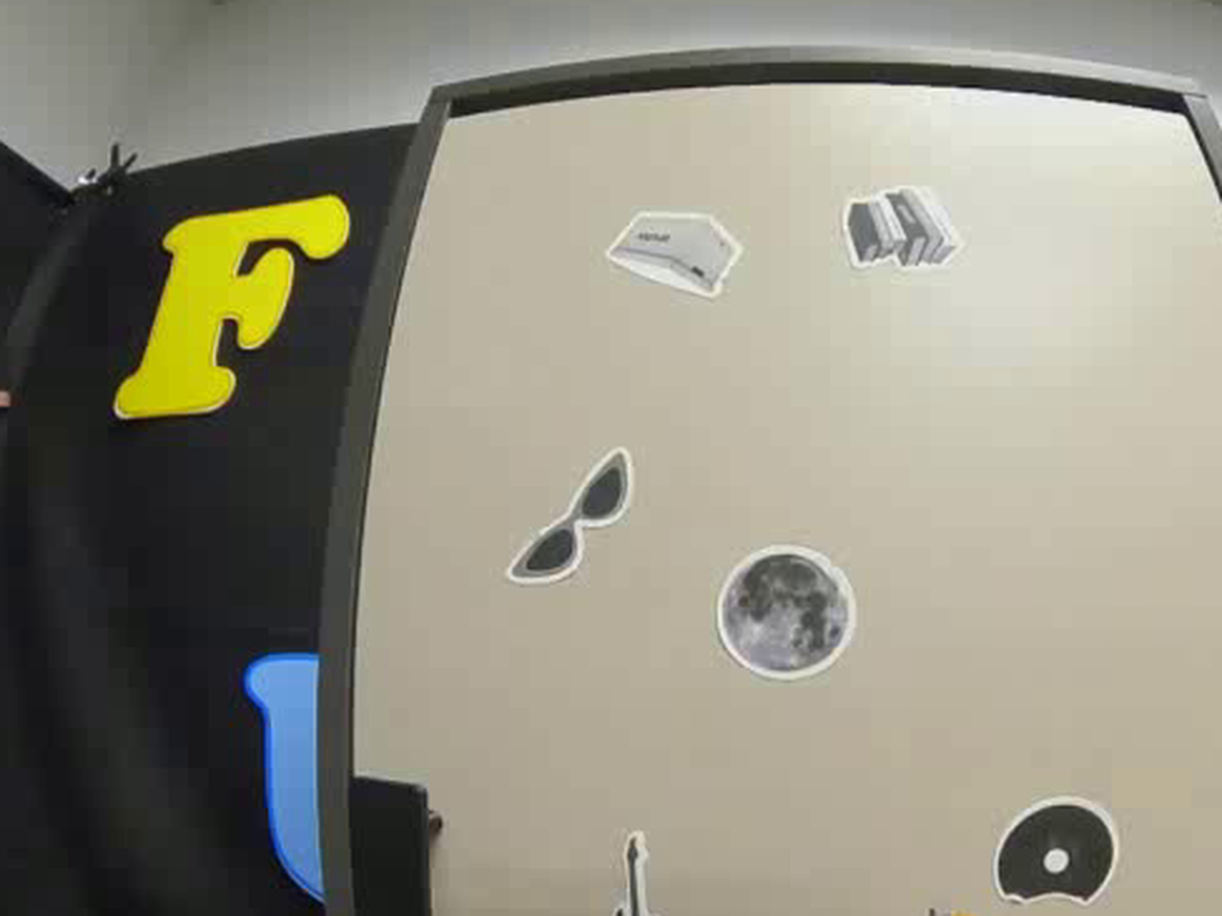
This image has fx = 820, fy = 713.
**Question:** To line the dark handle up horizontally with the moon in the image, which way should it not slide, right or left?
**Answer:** Left.

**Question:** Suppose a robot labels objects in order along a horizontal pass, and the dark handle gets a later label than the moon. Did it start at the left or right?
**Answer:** Right.

